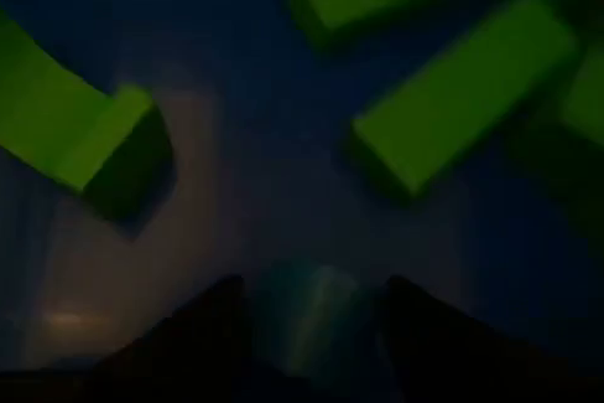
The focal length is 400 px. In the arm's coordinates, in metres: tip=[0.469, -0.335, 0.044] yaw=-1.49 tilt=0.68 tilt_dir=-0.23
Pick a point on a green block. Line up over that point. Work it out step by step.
Green block: at (32, 113)
Going straight down, the gripper lands at: (311, 293)
Gap right in the image ≈ -0.075 m
Gap up in the image ≈ 0.041 m
Image right, in the arm's axes = (cos(yaw), sin(yaw)) = (cos(-1.49), sin(-1.49)) = (0.081, -0.997)
Image up, in the arm's axes = (-sin(yaw), cos(yaw)) = (0.997, 0.081)
Move = gap right × image right + gap up × image up = -0.075 × (0.081, -0.997) + 0.041 × (0.997, 0.081) = (0.035, 0.078) m
Goal = tip + move = (0.469, -0.335) + (0.035, 0.078) = (0.504, -0.257) m
Length of the move = √(0.035² + 0.078²) = 0.085 m
Already lined up (within 0.02 m)? 0.085 ≥ 0.02, so no
